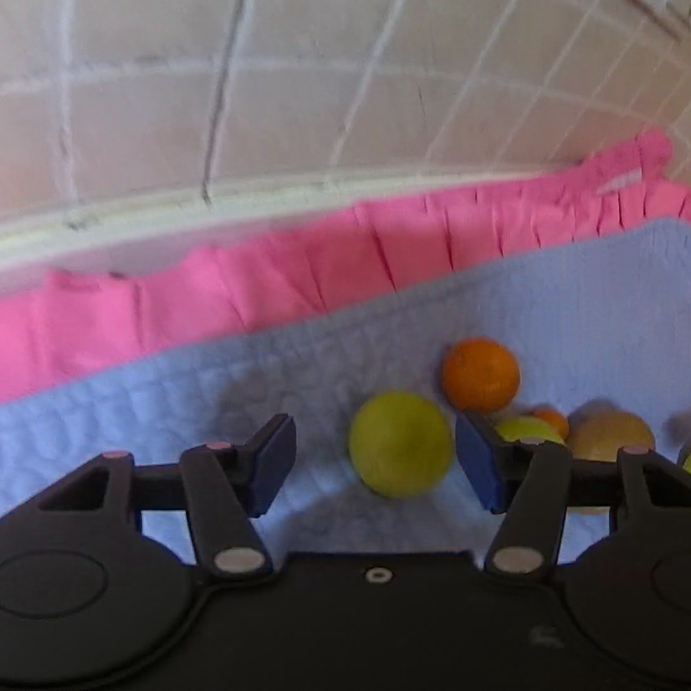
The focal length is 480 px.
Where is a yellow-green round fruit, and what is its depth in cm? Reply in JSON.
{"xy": [399, 441], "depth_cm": 19.0}
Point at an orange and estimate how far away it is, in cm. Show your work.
Position in the image: (480, 375)
Opposite edges: (441, 369), (520, 381)
Size in the image = sqrt((520 - 441)^2 + (381 - 369)^2) = 80 px
Actual size ≈ 4.3 cm
Depth = focal length * actual size / size in the image = 480 * 4.3 / 80 = 25.8 cm
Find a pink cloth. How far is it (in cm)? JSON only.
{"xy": [76, 326], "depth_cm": 18.1}
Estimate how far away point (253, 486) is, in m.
0.099
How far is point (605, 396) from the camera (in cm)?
30.0
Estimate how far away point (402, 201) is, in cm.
30.2
